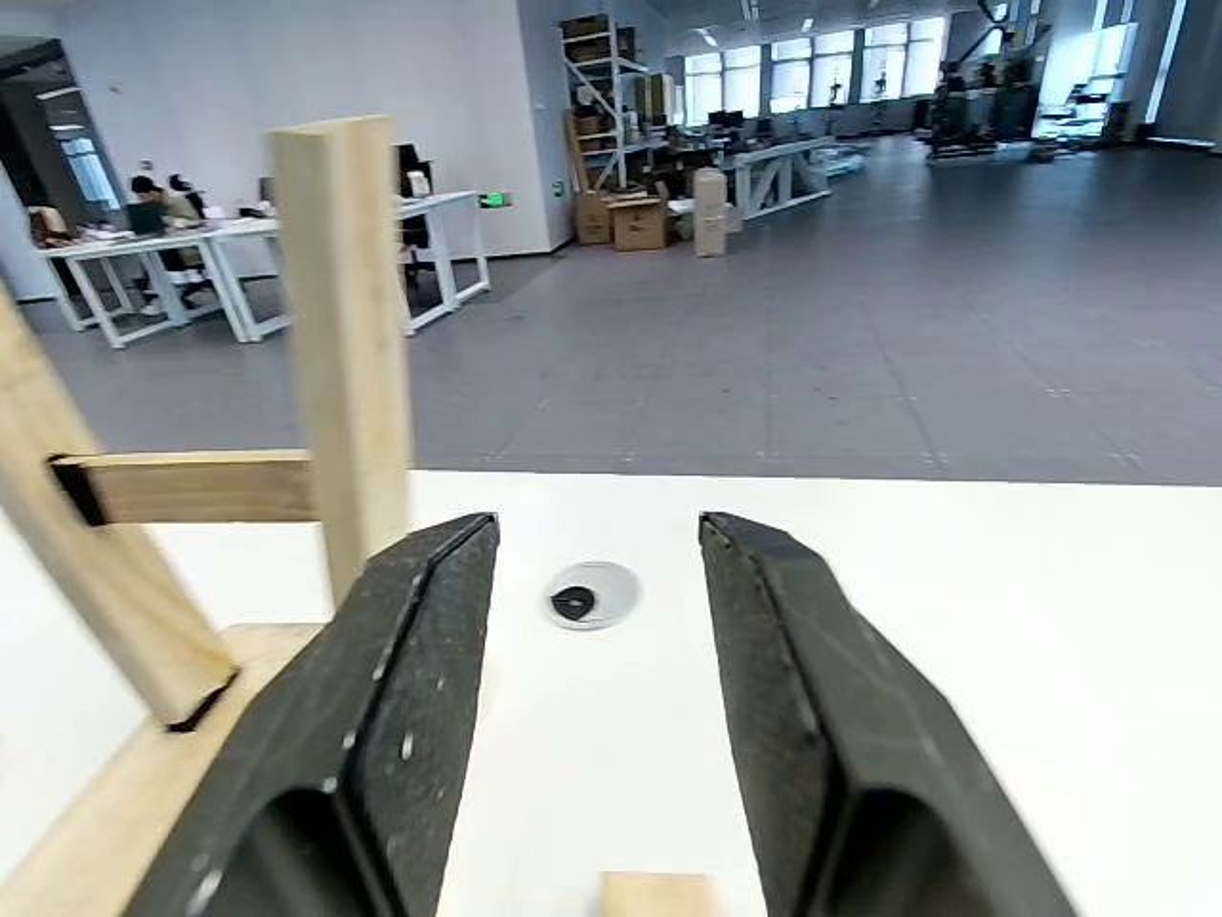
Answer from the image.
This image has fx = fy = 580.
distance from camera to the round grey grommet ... 302 mm
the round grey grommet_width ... 49 mm
